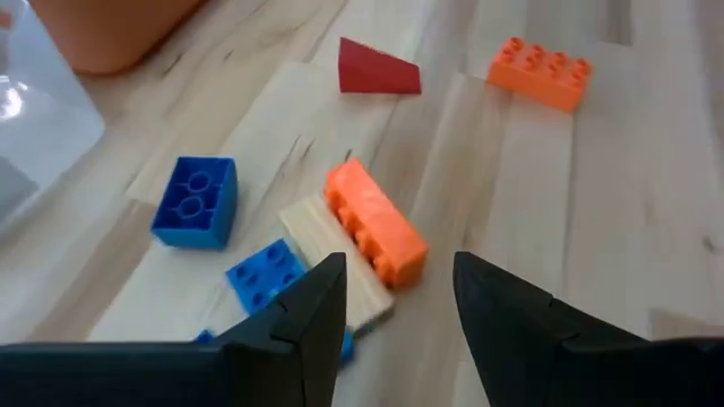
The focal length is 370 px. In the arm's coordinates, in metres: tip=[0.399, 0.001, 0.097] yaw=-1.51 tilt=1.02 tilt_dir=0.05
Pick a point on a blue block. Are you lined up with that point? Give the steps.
Blue block: pixel (192, 224)
Where the gripper would land if it went straight down: (383, 355)
Error right in the picture ≈ -0.100 m
Error up in the picture ≈ 0.058 m
Picture right, in the arm's axes = (cos(yaw), sin(yaw)) = (cos(-1.51), sin(-1.51)) = (0.061, -0.998)
Picture up, in the arm's axes = (-sin(yaw), cos(yaw)) = (0.998, 0.061)
Move = error right × picture right + error up × picture up = -0.100 × (0.061, -0.998) + 0.058 × (0.998, 0.061) = (0.052, 0.103) m
New position = tip + move = (0.399, 0.001) + (0.052, 0.103) = (0.451, 0.104) m
Length of the move = √(0.052² + 0.103²) = 0.115 m
Lined up (within 0.02 m)? 0.115 ≥ 0.02, so no
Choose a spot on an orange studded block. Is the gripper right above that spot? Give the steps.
Orange studded block: pixel (390, 243)
Where the gripper would land if it went straight down: (383, 355)
Error right in the picture ≈ 0.002 m
Error up in the picture ≈ 0.040 m
Picture right, in the arm's axes = (cos(yaw), sin(yaw)) = (cos(-1.51), sin(-1.51)) = (0.061, -0.998)
Picture up, in the arm's axes = (-sin(yaw), cos(yaw)) = (0.998, 0.061)
Move = error right × picture right + error up × picture up = 0.002 × (0.061, -0.998) + 0.040 × (0.998, 0.061) = (0.040, 0.000) m
New position = tip + move = (0.399, 0.001) + (0.040, 0.000) = (0.439, 0.001) m
Length of the move = √(0.040² + 0.000²) = 0.040 m
Lined up (within 0.02 m)? 0.040 ≥ 0.02, so no
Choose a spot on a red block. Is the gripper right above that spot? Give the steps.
Red block: pixel (376, 72)
Where the gripper would land if it went straight down: (383, 355)
Error right in the picture ≈ -0.002 m
Error up in the picture ≈ 0.182 m
Picture right, in the arm's axes = (cos(yaw), sin(yaw)) = (cos(-1.51), sin(-1.51)) = (0.061, -0.998)
Picture up, in the arm's axes = (-sin(yaw), cos(yaw)) = (0.998, 0.061)
Move = error right × picture right + error up × picture up = -0.002 × (0.061, -0.998) + 0.182 × (0.998, 0.061) = (0.182, 0.013) m
New position = tip + move = (0.399, 0.001) + (0.182, 0.013) = (0.581, 0.014) m
Length of the move = √(0.182² + 0.013²) = 0.182 m
Lined up (within 0.02 m)? 0.182 ≥ 0.02, so no
